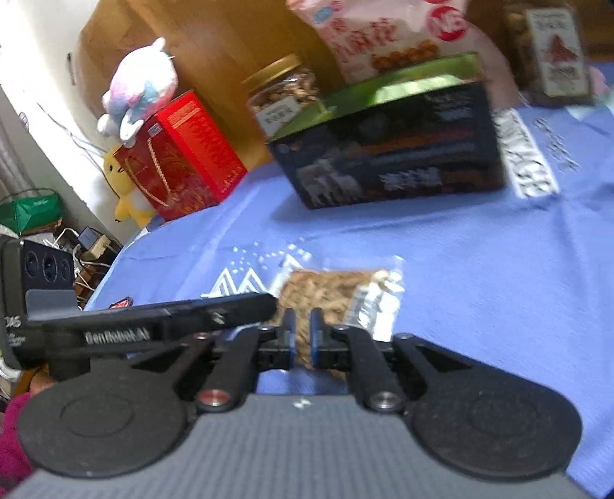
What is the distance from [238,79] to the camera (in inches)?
16.73

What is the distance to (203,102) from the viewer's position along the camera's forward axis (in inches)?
18.82

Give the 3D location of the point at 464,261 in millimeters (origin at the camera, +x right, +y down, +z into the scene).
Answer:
(94, 7, 154)

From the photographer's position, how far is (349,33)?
269 millimetres

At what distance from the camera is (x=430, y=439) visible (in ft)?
0.137

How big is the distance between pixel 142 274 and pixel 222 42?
1.341 ft

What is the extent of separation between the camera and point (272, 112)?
35.5cm

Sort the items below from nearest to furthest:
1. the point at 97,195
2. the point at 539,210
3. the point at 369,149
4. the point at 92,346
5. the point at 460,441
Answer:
the point at 460,441
the point at 92,346
the point at 539,210
the point at 369,149
the point at 97,195

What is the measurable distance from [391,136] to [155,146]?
40.5cm

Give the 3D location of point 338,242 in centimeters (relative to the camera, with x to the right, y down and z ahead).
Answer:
(2.5, -0.6, 23.1)

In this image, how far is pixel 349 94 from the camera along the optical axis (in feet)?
1.003

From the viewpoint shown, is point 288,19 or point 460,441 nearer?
point 460,441

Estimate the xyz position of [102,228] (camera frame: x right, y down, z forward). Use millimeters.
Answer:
(-659, -67, 756)

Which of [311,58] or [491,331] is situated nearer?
[491,331]

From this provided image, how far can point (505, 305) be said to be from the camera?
4.76 inches

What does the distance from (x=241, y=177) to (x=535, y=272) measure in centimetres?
49.5

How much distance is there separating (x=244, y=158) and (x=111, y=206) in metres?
0.551

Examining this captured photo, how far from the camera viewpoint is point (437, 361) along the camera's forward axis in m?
0.075

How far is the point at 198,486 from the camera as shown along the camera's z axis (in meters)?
0.031

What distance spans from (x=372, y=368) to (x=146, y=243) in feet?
1.770

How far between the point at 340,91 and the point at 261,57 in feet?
0.583

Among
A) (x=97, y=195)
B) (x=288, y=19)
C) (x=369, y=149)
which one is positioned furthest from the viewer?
(x=97, y=195)
